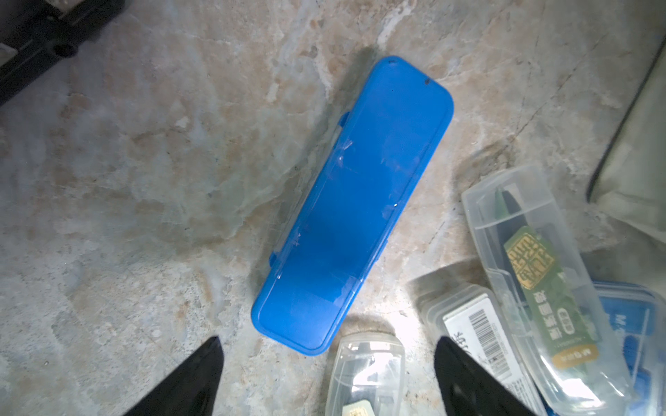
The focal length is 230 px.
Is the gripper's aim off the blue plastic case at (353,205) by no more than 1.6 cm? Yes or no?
No
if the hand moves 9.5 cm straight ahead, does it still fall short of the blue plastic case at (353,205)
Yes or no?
No
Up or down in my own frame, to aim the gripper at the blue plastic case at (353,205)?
Up
